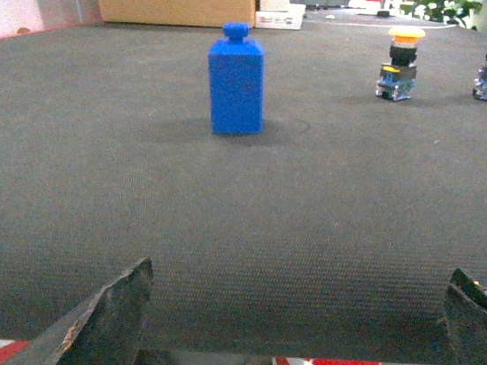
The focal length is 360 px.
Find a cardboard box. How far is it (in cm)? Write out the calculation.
Pixel: (289, 19)
Edge pixels: (256, 15), (303, 17)
Apparent size = sqrt((303 - 256)^2 + (17 - 15)^2) = 47 px
Physical size: about 14.6 cm
Distance = focal length * physical size / apparent size = 360 * 14.6 / 47 = 111.8 cm
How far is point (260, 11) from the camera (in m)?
1.081
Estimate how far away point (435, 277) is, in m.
0.192
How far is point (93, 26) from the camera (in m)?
1.008
